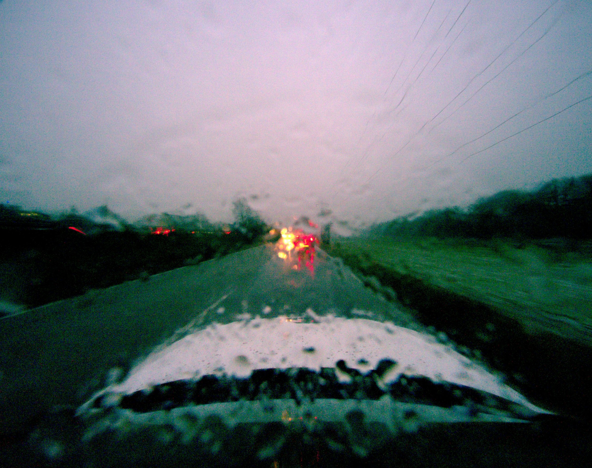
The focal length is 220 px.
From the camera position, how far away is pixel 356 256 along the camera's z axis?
1357 centimetres

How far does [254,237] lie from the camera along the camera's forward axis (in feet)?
183

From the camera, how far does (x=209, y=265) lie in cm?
1142

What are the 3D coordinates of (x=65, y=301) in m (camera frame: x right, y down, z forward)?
(-5.71, 1.66, 5.39)

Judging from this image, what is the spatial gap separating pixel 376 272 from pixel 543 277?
2355 centimetres

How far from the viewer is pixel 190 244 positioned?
32.8 m

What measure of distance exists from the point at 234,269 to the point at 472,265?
31859 millimetres

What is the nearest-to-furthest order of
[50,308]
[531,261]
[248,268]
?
[50,308]
[248,268]
[531,261]

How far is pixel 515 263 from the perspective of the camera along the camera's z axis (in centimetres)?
2890

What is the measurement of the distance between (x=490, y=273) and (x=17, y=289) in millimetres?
33864

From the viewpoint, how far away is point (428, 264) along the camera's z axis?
3007 centimetres

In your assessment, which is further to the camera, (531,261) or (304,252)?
(531,261)

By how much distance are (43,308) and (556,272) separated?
36.9m

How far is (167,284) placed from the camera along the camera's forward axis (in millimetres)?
7055

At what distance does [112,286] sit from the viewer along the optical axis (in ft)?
22.8

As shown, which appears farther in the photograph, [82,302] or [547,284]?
[547,284]

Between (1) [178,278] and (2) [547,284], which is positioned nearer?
(1) [178,278]

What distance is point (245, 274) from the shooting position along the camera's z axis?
8.65 metres

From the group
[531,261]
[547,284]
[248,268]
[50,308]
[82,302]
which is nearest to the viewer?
[50,308]

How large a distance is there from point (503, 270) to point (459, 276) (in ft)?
23.8

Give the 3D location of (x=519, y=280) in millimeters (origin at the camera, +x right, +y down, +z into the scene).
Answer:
(19662, 4177, 19815)

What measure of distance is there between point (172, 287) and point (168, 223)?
41.3 m

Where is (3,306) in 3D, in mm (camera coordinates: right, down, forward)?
(-6583, 1611, 4924)
